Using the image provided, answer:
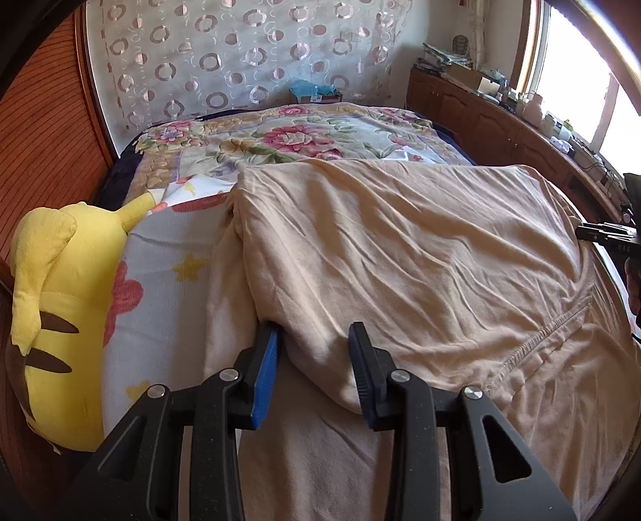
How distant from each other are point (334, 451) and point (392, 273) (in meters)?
0.103

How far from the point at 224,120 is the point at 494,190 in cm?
107.4

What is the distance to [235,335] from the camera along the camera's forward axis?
117 millimetres

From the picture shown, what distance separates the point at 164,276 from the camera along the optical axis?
0.473 feet

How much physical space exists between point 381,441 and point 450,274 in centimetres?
10.7

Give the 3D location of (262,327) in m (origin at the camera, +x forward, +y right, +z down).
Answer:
(0.109, -0.024, 0.027)

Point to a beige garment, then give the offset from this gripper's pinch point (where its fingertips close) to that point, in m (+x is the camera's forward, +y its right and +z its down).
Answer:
(401,249), offset (0.021, 0.056, -0.048)

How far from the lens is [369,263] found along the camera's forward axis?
0.144 meters

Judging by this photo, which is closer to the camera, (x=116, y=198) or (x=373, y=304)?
(x=373, y=304)

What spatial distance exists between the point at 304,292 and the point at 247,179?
0.104m

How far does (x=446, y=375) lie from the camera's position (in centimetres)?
10.6

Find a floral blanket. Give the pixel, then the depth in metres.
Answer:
[300, 136], 0.809 metres

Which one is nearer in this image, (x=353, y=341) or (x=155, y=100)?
(x=353, y=341)

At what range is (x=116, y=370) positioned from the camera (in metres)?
0.104

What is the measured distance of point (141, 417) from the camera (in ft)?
0.168

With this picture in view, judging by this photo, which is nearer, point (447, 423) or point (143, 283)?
point (447, 423)

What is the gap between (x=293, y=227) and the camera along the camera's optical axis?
0.504ft

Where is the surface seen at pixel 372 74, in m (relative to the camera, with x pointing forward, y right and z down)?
(1.423, 0.449, -1.489)

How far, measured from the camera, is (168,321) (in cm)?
12.6

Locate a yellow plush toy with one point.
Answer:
[60,300]
